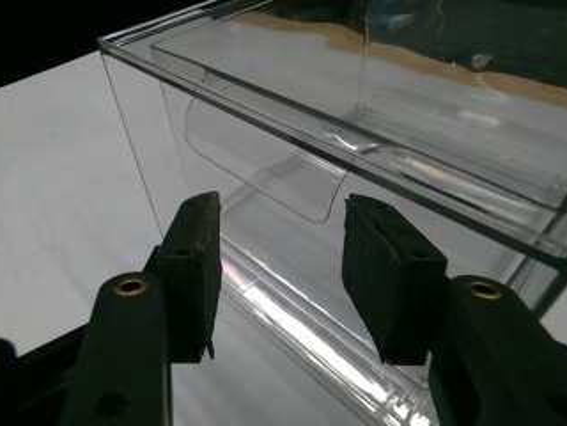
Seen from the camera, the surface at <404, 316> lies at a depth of 0.076 meters.
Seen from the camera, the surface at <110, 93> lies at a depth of 0.353 meters.
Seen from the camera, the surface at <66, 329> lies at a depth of 0.179 meters.
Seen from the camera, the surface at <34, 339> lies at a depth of 0.175 meters.
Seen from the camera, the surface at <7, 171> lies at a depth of 0.270 meters.
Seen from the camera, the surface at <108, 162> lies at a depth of 0.275 meters.
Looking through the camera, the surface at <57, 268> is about 0.205 meters away.
